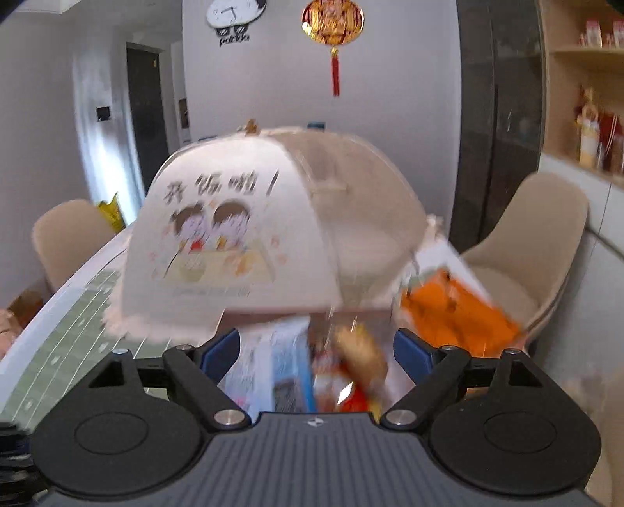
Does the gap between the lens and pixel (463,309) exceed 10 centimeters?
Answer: Yes
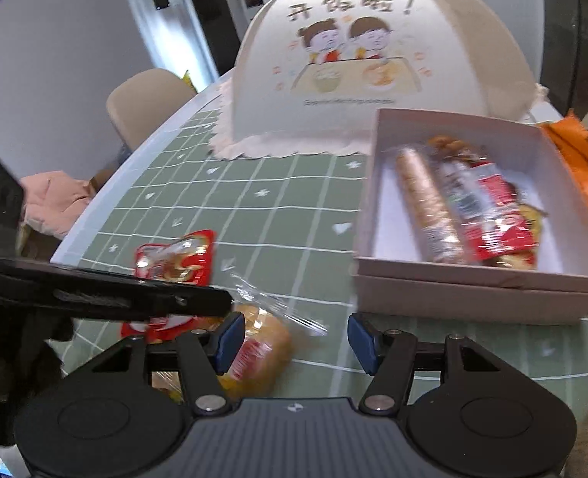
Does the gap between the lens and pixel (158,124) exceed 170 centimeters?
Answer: No
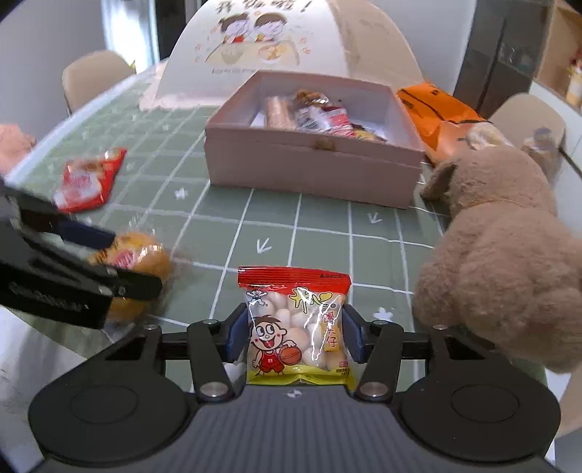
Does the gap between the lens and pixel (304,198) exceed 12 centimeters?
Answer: Yes
